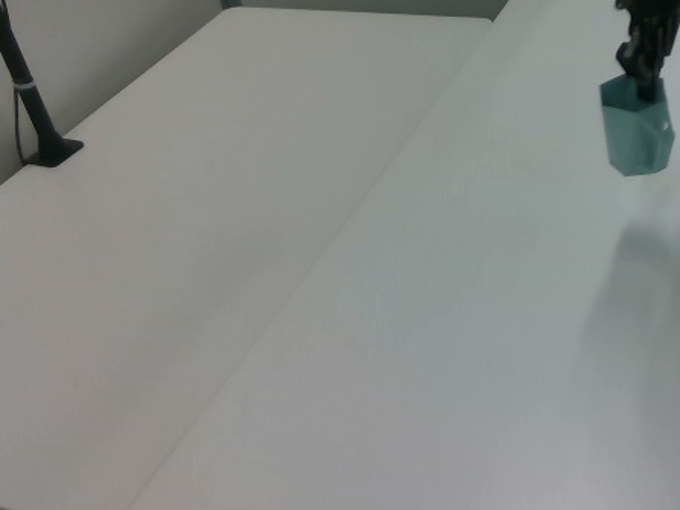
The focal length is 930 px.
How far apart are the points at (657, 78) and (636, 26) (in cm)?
9.6
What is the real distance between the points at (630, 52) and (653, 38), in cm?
4.3
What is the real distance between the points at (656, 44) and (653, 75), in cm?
4.9
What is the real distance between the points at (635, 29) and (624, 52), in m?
0.03
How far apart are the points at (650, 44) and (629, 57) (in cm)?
4.0
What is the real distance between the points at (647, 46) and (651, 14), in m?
0.04
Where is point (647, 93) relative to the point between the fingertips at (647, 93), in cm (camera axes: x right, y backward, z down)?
-0.4, 2.0, 0.3
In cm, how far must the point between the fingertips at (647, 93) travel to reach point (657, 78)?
2.6
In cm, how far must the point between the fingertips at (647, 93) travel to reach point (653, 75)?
3.6
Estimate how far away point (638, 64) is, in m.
1.03
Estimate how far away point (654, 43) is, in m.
1.05
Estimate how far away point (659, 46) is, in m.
1.05
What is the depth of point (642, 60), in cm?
103.9
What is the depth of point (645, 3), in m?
1.00
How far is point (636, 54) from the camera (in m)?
1.02
